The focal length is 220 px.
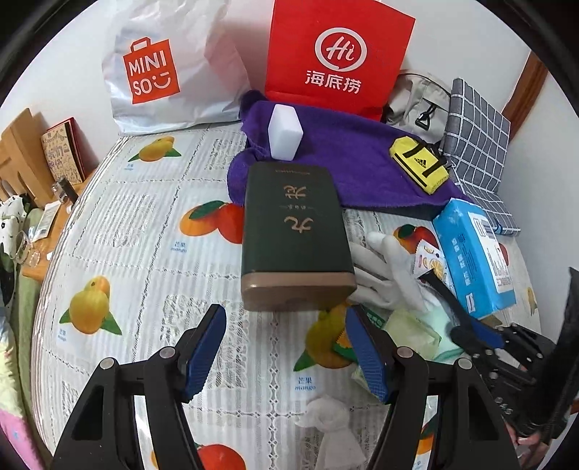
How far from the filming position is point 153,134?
11.48 inches

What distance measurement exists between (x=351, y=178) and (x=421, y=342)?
8.70 inches

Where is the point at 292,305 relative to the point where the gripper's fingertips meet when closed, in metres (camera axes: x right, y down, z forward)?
(0.006, 0.008, 0.044)

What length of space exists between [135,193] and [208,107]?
0.560 ft

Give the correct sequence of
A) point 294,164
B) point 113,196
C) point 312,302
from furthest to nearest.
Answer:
point 113,196 → point 294,164 → point 312,302

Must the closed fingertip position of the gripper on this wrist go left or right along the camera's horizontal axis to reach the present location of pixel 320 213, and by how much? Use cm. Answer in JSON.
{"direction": "right", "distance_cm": 2.7}

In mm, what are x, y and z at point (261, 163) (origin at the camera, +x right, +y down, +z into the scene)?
(-21, -79, 190)

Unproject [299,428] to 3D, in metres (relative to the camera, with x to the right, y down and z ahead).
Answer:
(0.011, 0.145, 0.140)

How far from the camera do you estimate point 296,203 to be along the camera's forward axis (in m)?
0.170

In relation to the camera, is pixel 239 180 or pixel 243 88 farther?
pixel 243 88

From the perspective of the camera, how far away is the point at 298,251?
0.150 metres

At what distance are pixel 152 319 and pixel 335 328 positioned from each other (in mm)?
166

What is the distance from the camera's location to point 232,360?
16.2 cm

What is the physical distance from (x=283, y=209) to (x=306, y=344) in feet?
0.373

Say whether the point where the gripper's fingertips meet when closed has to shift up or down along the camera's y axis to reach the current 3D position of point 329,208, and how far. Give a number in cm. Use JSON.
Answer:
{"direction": "up", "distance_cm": 6.9}

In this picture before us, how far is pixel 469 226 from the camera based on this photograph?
0.208 metres

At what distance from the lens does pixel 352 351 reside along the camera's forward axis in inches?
6.94

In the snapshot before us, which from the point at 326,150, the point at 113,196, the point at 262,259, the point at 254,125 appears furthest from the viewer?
the point at 326,150

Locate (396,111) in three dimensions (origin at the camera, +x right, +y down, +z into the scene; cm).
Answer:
(22.3, -28.1, 34.3)

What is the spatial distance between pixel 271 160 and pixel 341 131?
17.0 centimetres

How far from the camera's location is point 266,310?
184mm

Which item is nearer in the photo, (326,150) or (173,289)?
(173,289)

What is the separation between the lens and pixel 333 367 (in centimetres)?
17.0

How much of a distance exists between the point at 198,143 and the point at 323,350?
0.316 meters

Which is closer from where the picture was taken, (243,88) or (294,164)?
(294,164)

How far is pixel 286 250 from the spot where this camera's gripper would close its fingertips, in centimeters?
4.0

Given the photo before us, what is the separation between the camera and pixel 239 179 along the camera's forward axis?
212 millimetres
